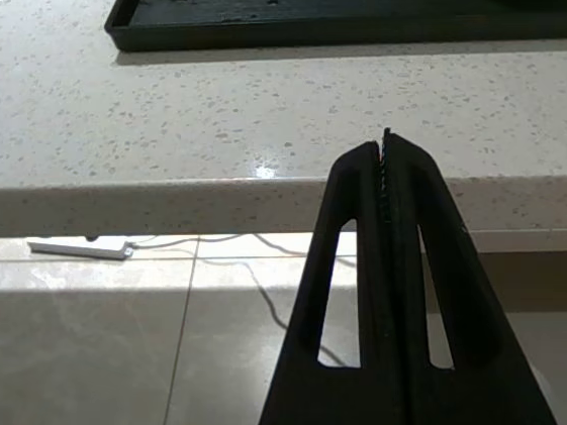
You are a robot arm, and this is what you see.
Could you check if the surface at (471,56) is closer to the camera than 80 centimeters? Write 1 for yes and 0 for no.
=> 1
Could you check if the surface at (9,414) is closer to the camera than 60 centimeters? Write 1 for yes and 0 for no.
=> 0
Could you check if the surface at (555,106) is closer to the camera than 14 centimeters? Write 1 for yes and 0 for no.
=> 0
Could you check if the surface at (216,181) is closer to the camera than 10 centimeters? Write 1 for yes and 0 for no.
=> 0
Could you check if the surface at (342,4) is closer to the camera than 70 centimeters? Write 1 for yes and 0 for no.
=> 1
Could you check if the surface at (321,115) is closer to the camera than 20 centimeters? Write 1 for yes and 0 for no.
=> 0
